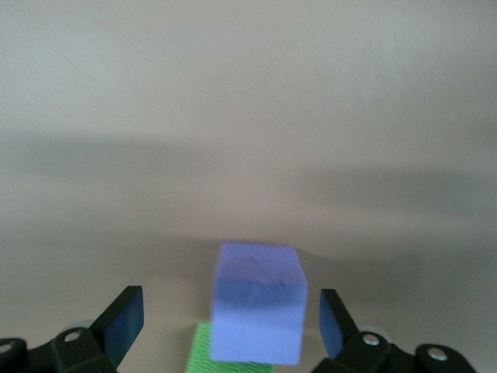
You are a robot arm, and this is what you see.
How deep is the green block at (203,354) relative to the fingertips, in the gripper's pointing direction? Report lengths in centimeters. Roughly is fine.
6cm

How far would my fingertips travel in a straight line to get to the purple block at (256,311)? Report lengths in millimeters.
29mm

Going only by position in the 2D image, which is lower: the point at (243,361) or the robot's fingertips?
the point at (243,361)

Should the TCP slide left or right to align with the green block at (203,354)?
left

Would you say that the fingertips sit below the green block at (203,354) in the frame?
no

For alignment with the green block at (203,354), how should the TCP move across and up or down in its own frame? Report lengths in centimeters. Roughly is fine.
left: 3cm; down: 7cm

